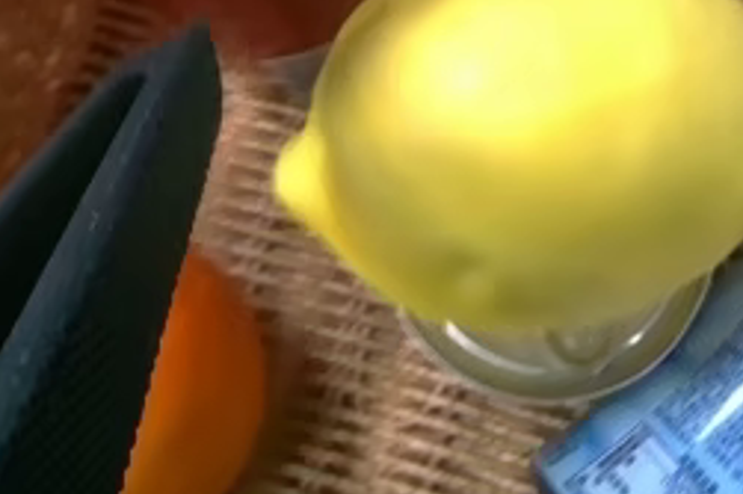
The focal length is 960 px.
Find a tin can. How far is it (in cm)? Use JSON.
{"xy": [569, 365], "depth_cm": 18.5}
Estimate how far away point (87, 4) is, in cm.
24.5
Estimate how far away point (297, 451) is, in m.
0.22
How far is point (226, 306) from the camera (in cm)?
18.8
